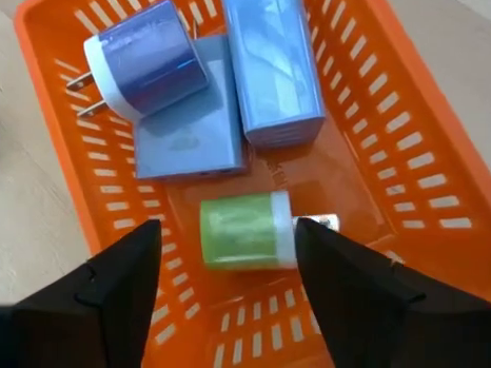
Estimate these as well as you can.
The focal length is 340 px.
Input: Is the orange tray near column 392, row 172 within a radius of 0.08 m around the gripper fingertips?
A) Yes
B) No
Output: A)
